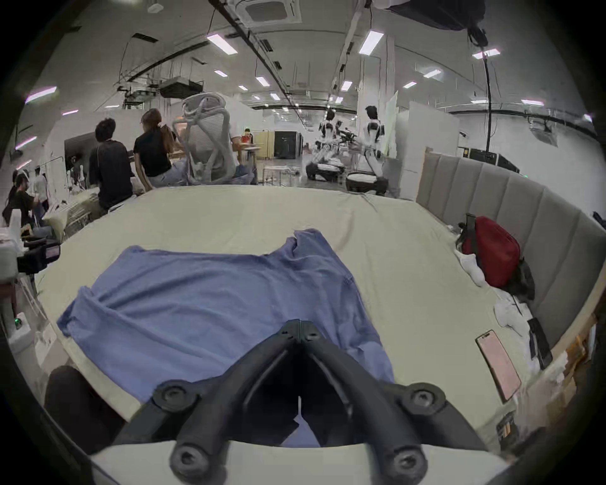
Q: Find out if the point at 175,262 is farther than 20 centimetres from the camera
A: yes
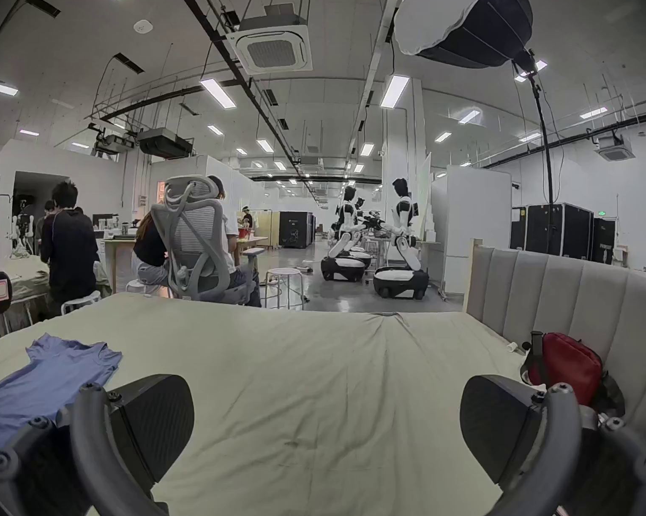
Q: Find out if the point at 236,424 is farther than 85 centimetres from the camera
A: no
